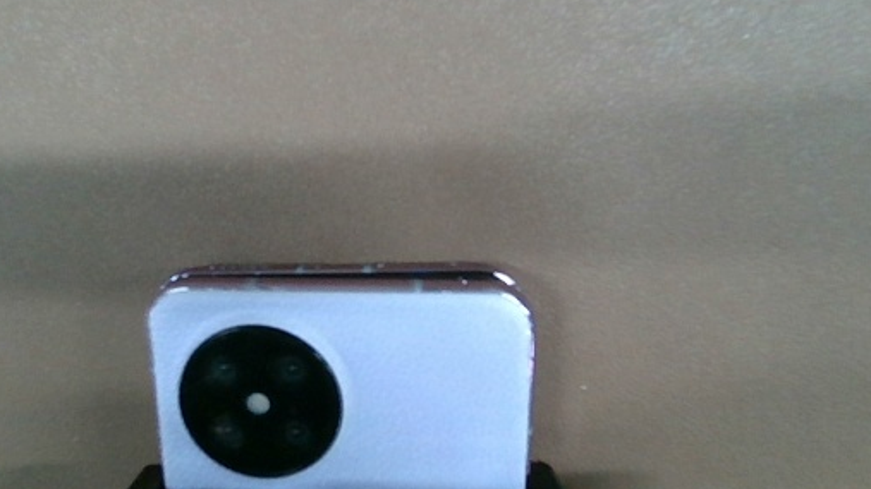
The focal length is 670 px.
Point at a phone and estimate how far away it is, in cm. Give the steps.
Position in the image: (346, 405)
Opposite edges: (163, 458), (529, 455)
Span in pixels = √((529 - 163)² + (458 - 455)²) = 366 px
Physical span ≈ 6.9 cm
Distance = focal length × physical span / span in pixels = 670 × 6.9 / 366 = 12.6 cm
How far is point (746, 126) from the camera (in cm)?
12.1
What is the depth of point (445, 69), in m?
0.123
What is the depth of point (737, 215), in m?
0.125
